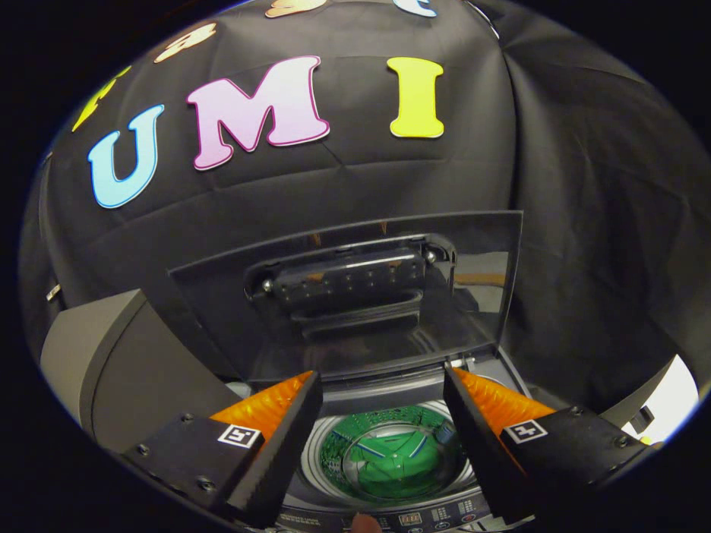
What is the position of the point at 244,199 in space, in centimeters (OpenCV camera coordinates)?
(-28.8, -19.9, 57.8)

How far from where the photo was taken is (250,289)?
9.11 inches

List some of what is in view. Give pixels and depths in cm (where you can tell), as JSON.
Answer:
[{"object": "washing machine", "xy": [382, 514]}, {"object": "green clothes", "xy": [388, 457]}, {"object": "lid", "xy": [346, 298], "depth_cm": 23.8}]

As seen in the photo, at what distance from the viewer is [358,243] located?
0.21 metres

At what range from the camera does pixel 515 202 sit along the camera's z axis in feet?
2.21

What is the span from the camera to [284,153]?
0.54m

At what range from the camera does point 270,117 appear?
0.48 meters

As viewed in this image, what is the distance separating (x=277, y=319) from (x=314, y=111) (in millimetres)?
560

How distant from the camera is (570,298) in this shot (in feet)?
1.84

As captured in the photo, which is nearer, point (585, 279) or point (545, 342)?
point (585, 279)

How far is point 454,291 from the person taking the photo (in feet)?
0.81

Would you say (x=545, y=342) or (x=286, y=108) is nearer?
(x=286, y=108)

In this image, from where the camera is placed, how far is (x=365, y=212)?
0.66 m

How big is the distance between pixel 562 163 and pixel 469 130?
0.30 meters

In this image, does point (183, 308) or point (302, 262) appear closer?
point (302, 262)

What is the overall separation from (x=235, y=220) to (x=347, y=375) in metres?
0.53

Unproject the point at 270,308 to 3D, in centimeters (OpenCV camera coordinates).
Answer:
(-8.9, 4.9, 24.4)

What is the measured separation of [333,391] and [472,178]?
0.72m
